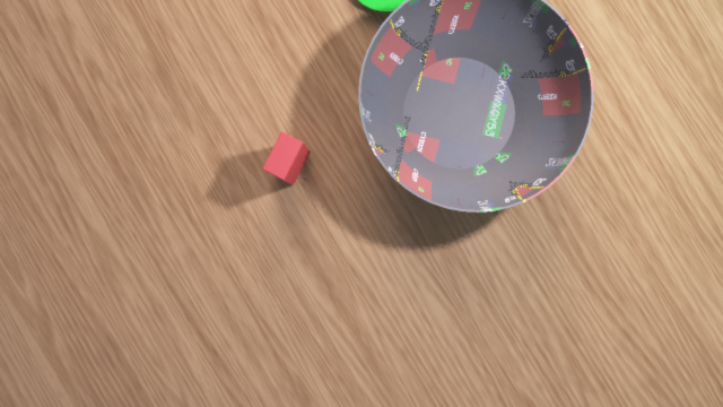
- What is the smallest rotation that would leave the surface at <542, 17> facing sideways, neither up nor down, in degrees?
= 10
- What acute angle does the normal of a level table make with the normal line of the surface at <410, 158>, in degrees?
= 54
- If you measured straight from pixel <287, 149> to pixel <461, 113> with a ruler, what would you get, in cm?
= 22.3
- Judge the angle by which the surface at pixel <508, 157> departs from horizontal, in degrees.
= 52
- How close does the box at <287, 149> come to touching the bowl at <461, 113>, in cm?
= 6.4
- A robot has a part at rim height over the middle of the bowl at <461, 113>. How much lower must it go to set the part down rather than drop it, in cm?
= 11.7
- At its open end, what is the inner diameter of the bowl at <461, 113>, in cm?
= 23.3
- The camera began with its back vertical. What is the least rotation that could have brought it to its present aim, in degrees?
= 89
